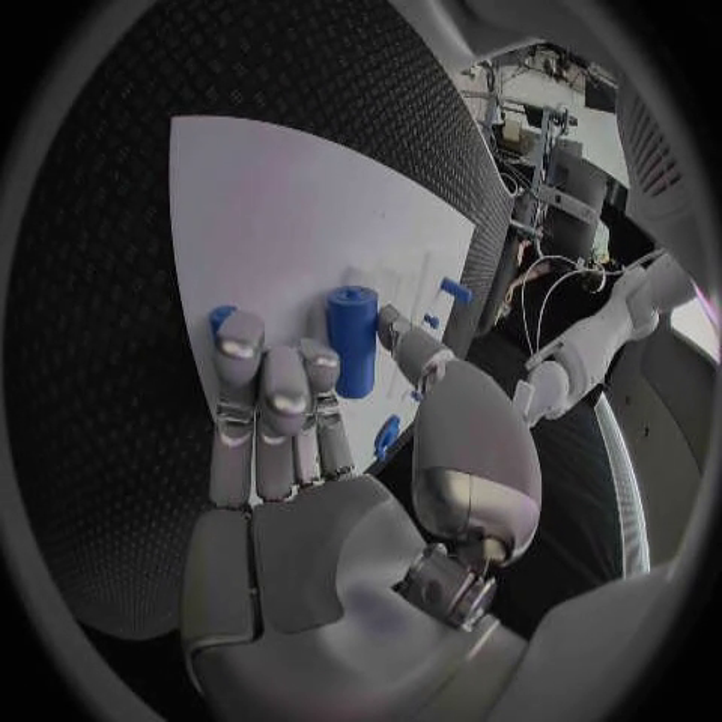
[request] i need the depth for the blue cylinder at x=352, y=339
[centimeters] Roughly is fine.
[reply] 14 cm.
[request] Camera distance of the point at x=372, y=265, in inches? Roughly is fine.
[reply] 6 in.
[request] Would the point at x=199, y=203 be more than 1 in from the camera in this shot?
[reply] Yes.
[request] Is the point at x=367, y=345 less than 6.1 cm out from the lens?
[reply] No.
